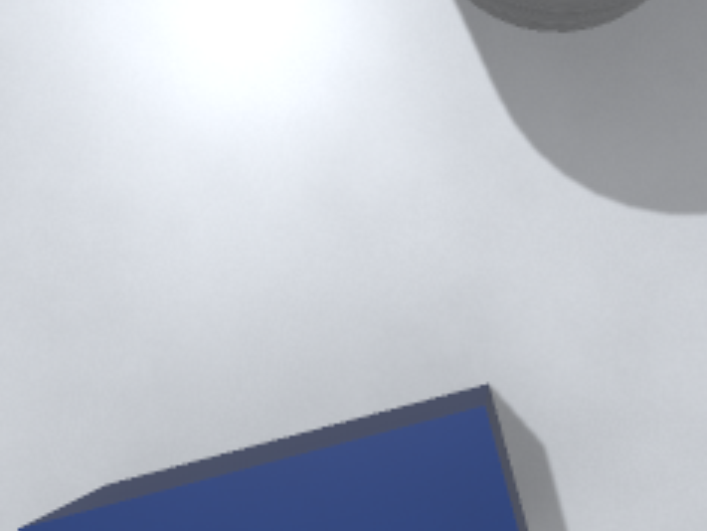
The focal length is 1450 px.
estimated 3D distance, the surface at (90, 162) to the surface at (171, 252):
2 centimetres.
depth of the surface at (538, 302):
27 centimetres.
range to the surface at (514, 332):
28 centimetres.
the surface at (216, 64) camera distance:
28 centimetres.
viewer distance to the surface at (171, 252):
28 centimetres.
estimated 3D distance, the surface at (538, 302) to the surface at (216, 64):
8 centimetres.
